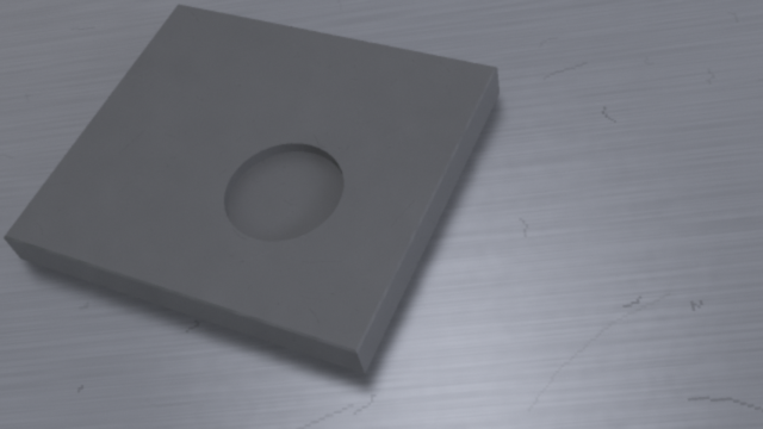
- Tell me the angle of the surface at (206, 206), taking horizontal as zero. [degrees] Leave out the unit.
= 0
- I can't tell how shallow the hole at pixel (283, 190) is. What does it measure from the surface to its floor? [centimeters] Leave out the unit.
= 0.3
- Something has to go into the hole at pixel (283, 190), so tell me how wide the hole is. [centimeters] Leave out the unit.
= 3.0
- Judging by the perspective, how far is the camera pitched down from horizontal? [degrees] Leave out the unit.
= 53
